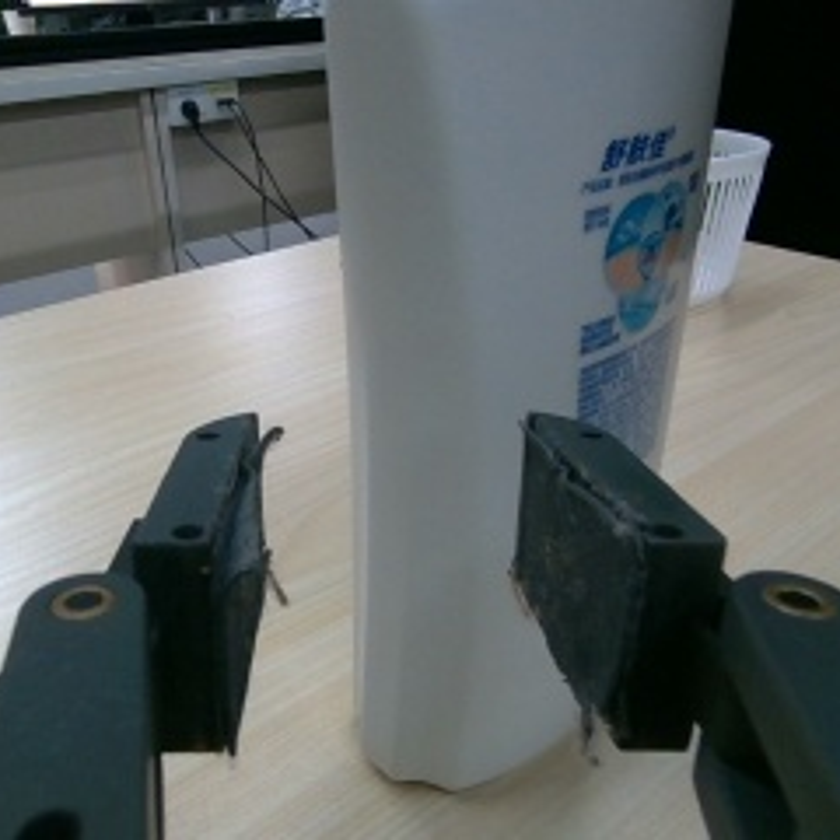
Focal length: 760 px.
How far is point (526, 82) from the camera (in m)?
0.124
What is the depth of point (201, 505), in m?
0.081
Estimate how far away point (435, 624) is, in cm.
17.0
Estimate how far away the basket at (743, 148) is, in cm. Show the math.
Actual size ~ 10.3 cm
Opposite edges: (718, 292), (742, 133)
Apparent size = sqrt((742 - 718)**2 + (292 - 133)**2) = 161 px
Distance = focal length * actual size / apparent size = 760 * 10.3 / 161 = 48.6 cm
